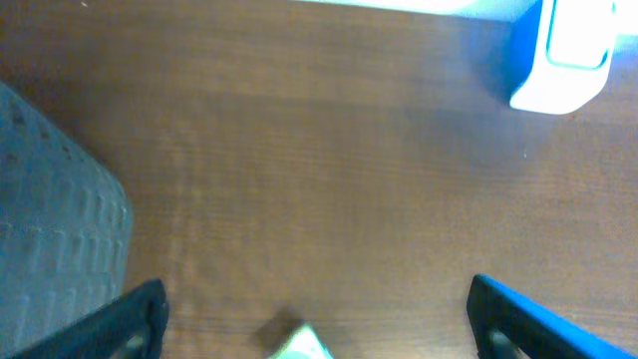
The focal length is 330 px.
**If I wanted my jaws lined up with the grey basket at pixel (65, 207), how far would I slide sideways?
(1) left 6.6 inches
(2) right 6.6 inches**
(1)

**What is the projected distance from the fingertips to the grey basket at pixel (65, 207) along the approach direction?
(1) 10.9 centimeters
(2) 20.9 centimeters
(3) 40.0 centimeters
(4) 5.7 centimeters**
(1)

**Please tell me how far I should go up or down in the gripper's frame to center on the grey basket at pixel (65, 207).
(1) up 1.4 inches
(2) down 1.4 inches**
(2)

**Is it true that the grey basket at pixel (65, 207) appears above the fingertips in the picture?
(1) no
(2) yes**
(2)

